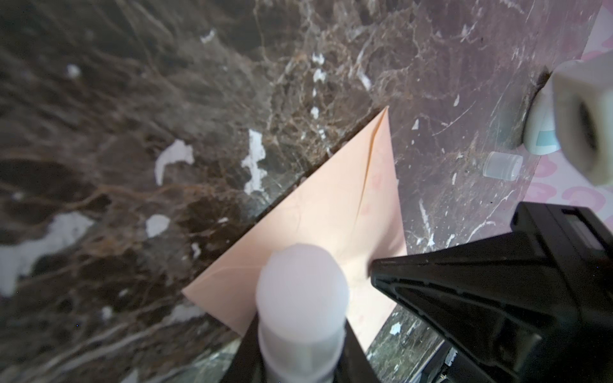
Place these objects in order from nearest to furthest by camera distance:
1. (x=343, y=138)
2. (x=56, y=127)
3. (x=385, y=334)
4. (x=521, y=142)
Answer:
1. (x=56, y=127)
2. (x=343, y=138)
3. (x=385, y=334)
4. (x=521, y=142)

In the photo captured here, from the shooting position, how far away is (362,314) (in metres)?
0.153

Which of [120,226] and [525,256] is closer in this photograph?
[120,226]

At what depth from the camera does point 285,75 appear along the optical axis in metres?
0.072

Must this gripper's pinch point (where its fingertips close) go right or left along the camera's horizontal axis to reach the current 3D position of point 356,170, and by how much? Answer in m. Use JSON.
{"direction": "right", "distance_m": 0.029}

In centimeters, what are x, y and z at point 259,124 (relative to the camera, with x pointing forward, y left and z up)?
(7.1, 1.3, 2.1)

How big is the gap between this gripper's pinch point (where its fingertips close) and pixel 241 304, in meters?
0.025

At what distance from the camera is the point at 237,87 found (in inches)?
2.52

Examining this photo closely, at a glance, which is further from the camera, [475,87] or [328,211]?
[475,87]

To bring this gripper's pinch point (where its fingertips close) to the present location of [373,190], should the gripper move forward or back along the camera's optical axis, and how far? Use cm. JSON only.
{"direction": "forward", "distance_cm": 2.4}

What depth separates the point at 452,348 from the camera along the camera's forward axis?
2.59 inches

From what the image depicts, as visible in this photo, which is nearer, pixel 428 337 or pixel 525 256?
pixel 428 337

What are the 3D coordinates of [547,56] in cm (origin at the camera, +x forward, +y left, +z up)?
(25.8, -30.0, 15.1)

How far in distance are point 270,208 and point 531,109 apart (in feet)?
1.243

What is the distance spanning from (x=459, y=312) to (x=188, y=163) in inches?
6.17

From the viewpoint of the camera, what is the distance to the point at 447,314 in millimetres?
123

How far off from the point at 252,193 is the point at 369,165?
6.3 centimetres

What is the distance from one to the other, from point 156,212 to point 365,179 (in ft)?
0.296

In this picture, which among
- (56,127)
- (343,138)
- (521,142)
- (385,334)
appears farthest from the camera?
(521,142)

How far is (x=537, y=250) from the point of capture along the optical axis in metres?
0.097

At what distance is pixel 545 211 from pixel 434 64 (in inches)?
3.70

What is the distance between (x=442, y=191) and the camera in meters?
0.182

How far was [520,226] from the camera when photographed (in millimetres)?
121

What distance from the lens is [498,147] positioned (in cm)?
24.6

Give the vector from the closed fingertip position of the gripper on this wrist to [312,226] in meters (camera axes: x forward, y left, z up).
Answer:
(0.003, -0.007, 0.036)

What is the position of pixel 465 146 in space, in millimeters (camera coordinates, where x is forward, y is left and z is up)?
(184, -144, 36)

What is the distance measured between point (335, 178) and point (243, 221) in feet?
0.146
